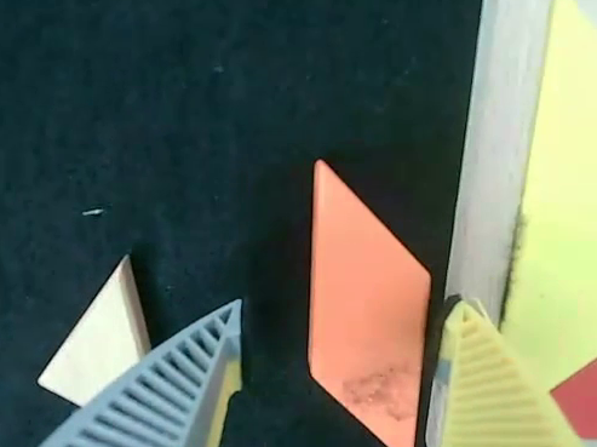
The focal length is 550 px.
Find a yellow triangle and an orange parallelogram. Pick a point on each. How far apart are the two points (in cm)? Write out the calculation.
Yellow triangle: at (592, 276), depth ≈ 12.3 cm
Orange parallelogram: at (368, 284), depth ≈ 12.1 cm
Gap across the image ≈ 5.0 cm
Depth gap = 12.3 − 12.1 = 0.2 cm
Distance = √(gap across the image² + depth gap²) = √(5.0² + 0.2²) = 5.0 cm
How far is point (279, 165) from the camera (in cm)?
11.7
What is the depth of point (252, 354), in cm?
13.0
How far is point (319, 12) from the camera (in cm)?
10.9
